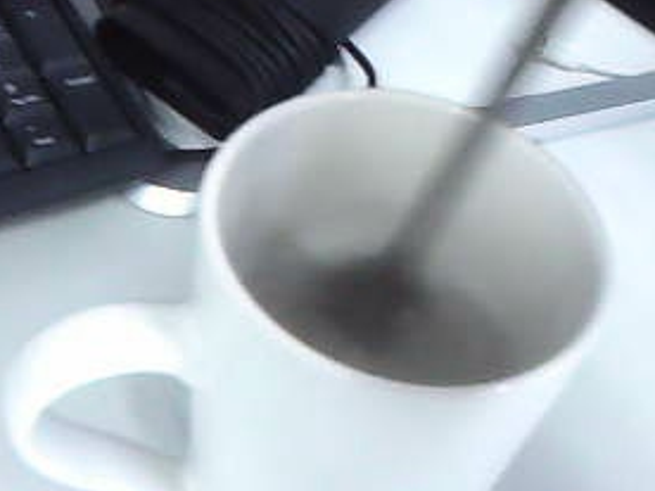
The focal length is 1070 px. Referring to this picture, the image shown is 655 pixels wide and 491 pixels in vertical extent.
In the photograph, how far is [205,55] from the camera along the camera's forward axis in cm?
38.2

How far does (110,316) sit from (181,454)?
0.330 feet

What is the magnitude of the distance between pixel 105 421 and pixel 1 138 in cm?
9.7

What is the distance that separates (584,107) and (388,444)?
280 millimetres

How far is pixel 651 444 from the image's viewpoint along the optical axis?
342 mm

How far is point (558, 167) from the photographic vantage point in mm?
233

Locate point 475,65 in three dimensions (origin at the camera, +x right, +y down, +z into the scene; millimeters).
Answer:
(63, -77, 454)

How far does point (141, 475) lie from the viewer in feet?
0.88

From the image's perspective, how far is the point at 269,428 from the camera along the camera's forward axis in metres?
0.21

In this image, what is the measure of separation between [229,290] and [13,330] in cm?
15.3

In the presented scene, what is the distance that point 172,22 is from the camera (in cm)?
38.5

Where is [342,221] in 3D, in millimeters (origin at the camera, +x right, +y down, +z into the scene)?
(4, -6, 256)

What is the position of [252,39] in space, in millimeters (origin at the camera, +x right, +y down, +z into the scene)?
(-27, -75, 391)

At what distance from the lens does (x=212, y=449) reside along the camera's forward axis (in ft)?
0.77

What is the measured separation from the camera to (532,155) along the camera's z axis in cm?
23.5

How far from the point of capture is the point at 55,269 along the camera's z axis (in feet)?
1.14
